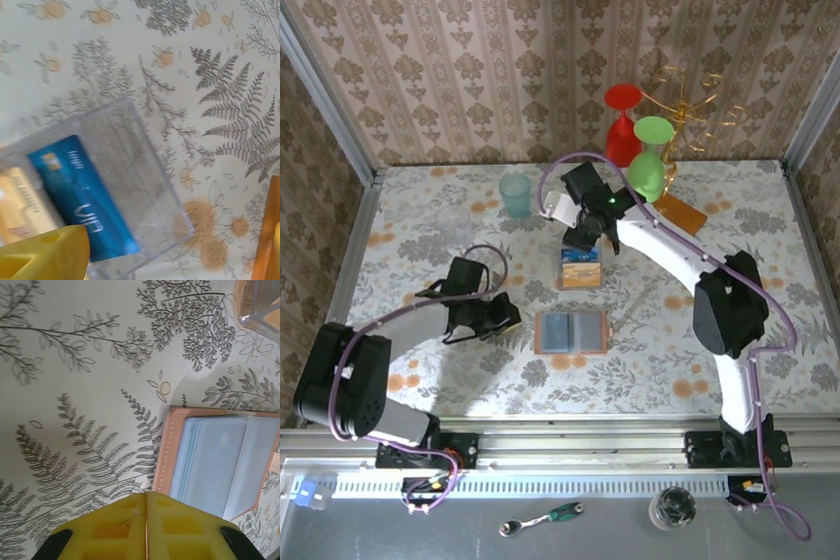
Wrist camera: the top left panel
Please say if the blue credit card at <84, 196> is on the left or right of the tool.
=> left
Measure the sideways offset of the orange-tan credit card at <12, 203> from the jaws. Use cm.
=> 10.3 to the left
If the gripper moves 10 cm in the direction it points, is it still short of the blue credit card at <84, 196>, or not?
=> no
